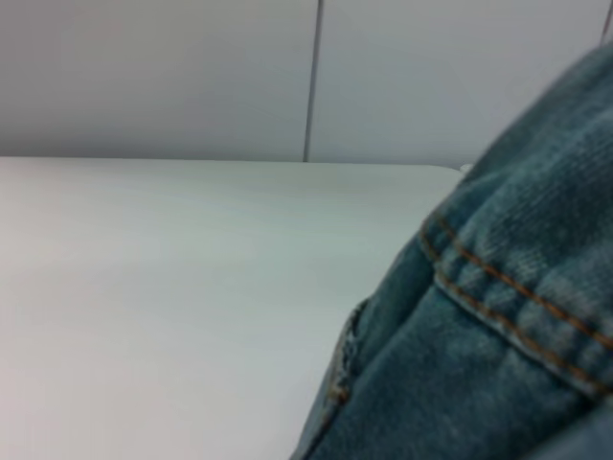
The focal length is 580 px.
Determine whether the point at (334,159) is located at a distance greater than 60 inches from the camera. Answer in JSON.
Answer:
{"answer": false}
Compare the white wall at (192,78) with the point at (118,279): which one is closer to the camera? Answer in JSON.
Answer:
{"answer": "point at (118,279)"}
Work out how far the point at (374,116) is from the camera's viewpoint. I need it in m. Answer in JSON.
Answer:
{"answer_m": 0.722}
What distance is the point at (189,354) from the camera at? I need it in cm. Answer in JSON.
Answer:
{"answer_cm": 32.6}
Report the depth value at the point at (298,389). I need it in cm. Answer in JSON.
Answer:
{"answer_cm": 30.8}
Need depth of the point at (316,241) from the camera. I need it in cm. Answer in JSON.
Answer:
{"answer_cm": 48.9}
